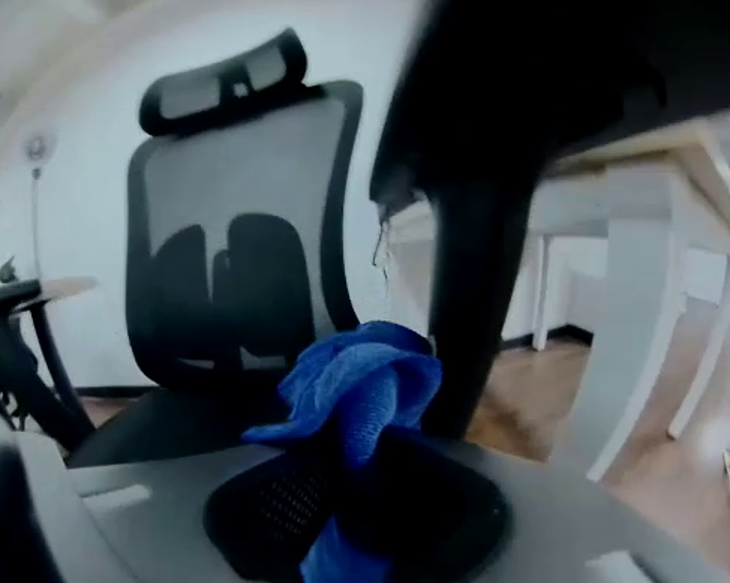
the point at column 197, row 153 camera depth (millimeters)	309
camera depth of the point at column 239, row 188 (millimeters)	316
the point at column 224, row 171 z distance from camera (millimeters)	315
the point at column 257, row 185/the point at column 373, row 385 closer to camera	point at column 373, row 385
